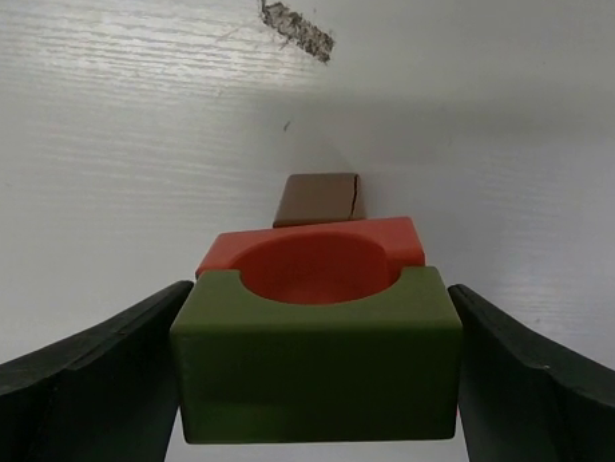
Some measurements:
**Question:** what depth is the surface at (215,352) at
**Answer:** approximately 10.7 cm

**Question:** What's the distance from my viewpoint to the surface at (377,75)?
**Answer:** approximately 20.2 cm

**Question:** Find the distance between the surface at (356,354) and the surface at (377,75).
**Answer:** approximately 12.9 cm

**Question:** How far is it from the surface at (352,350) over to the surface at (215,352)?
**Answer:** approximately 2.8 cm

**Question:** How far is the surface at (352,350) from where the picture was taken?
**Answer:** approximately 10.6 cm

